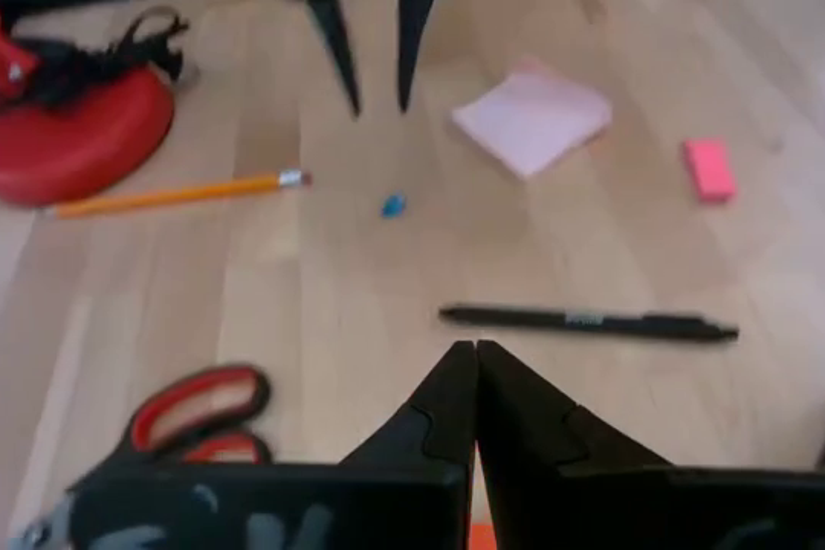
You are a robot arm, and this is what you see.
**Question:** quick check: the black pen at column 656, row 326 or the orange pencil at column 292, row 177 closer to cam?
**Answer:** black pen

**Question:** How wide does the pink eraser at column 706, row 158 measure in inches? Digits only.
**Answer:** 0.9

**Question:** Work out how far the black pen at column 656, row 326 is from the pink eraser at column 706, row 158. (Unit: inches) Digits only.
**Answer:** 4.9

